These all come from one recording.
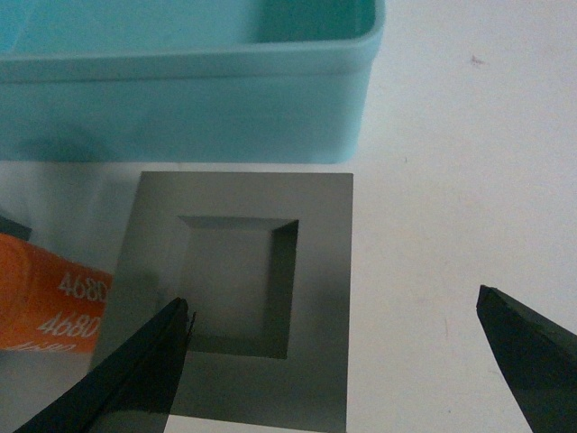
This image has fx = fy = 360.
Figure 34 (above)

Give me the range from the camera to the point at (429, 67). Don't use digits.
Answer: Twenty-seven centimetres
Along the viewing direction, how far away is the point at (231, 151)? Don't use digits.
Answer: Twenty-three centimetres
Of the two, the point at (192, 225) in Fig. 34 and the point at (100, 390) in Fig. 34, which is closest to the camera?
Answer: The point at (100, 390) in Fig. 34
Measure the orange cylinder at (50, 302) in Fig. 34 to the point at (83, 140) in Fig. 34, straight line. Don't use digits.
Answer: Twelve centimetres
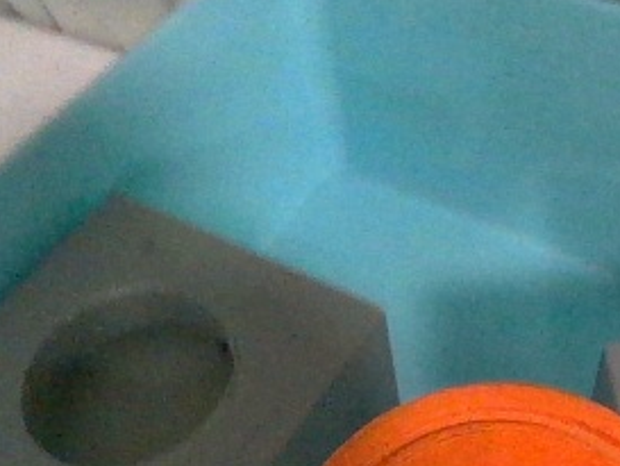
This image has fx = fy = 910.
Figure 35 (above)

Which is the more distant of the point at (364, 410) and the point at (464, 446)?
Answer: The point at (364, 410)
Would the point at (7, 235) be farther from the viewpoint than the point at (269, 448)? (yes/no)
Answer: Yes
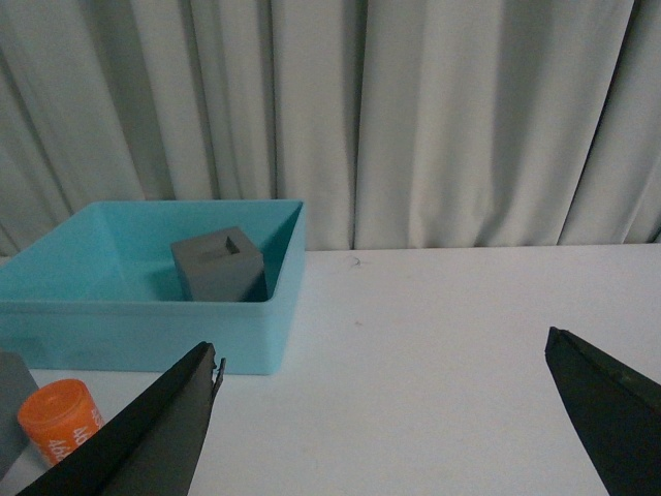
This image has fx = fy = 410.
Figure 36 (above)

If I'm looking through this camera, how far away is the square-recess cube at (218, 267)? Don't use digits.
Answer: Forty-seven centimetres
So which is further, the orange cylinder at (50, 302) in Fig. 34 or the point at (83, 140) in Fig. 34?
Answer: The point at (83, 140) in Fig. 34
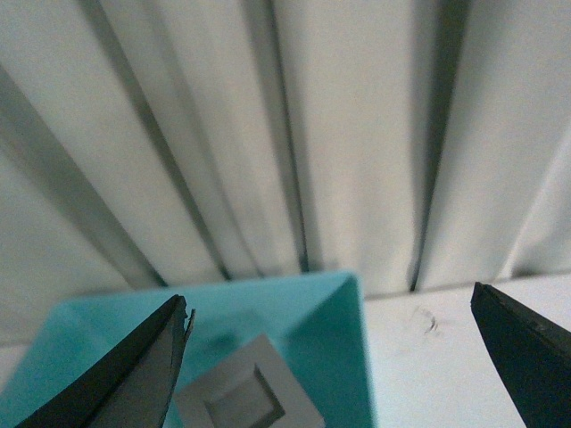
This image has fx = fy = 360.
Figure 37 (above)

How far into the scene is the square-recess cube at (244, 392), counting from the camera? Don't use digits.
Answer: Twenty-seven centimetres
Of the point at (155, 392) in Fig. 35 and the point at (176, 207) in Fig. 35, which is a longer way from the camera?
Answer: The point at (176, 207) in Fig. 35
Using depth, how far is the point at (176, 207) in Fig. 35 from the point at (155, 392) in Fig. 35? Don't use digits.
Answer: Nine centimetres
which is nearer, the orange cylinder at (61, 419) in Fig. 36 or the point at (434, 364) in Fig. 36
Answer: The orange cylinder at (61, 419) in Fig. 36
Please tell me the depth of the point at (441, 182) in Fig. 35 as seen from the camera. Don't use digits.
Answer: Thirty-four centimetres
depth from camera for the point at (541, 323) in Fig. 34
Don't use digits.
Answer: Eight centimetres
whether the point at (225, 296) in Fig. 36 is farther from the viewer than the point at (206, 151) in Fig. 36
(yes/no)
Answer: No
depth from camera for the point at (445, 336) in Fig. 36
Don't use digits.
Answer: Forty-nine centimetres
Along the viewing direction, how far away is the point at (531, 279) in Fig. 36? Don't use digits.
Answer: Fifty-eight centimetres
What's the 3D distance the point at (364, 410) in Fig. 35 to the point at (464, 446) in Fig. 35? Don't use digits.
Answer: Fourteen centimetres
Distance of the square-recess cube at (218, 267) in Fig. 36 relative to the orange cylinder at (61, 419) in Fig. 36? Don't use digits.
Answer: Twenty-one centimetres
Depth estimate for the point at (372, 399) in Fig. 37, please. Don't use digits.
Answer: Twenty-three centimetres
